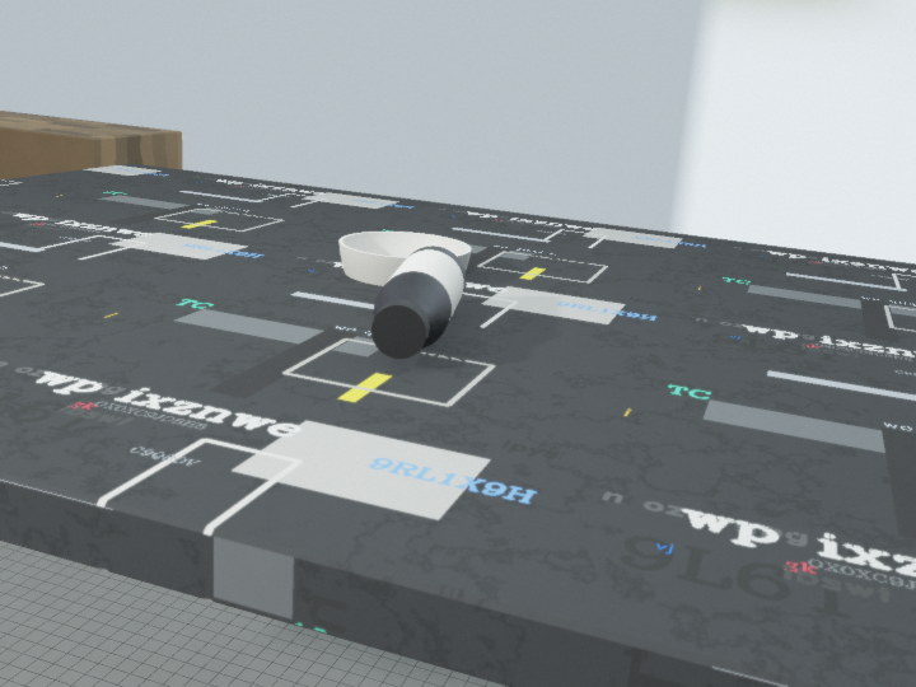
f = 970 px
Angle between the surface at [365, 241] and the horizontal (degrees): 81 deg
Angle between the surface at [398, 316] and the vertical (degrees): 0 deg
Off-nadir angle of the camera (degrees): 73 deg
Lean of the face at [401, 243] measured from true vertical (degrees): 11 deg
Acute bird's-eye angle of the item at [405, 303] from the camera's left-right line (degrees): 83 deg
